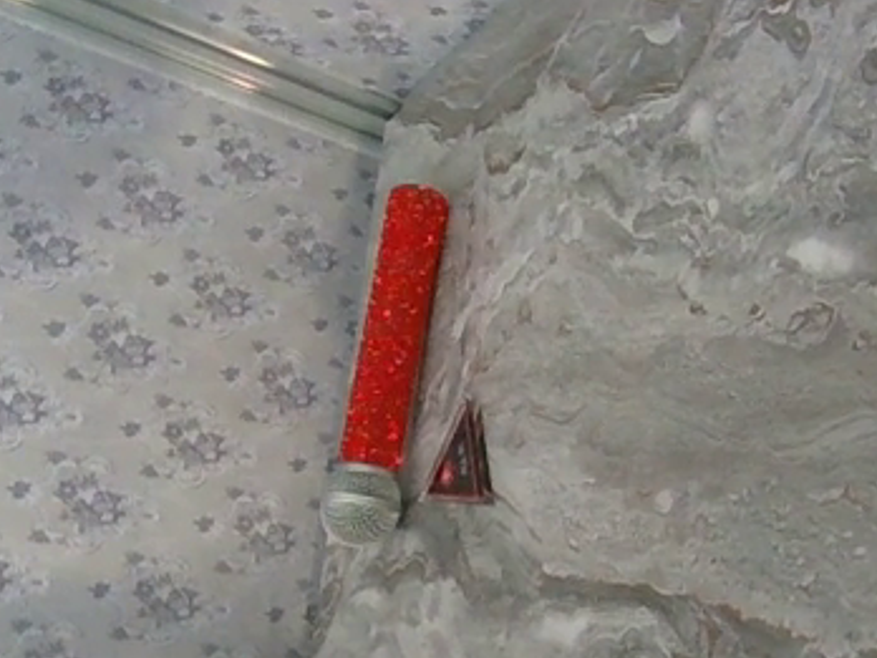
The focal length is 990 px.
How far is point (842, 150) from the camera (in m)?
0.362
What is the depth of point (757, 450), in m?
0.369
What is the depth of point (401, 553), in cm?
60.7
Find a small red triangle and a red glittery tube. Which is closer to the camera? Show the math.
Small red triangle: at (462, 480), depth ≈ 54.9 cm
Red glittery tube: at (417, 213), depth ≈ 63.0 cm
Compare the depths: 54.9 < 63.0
Closer to the camera: small red triangle
